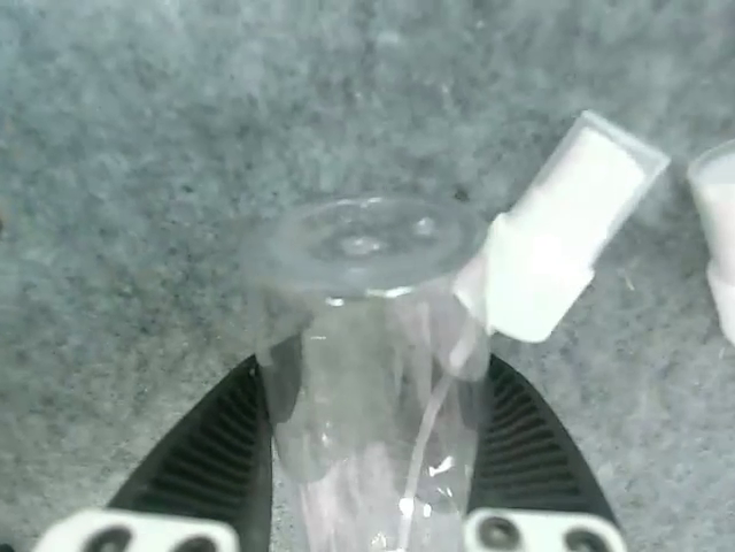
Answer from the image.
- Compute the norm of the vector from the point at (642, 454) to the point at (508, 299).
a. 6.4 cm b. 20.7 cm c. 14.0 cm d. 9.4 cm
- a
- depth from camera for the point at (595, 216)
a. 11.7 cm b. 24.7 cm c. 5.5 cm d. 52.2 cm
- a
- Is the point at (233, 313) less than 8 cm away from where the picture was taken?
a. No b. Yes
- a
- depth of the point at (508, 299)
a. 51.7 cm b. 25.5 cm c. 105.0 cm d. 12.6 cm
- d
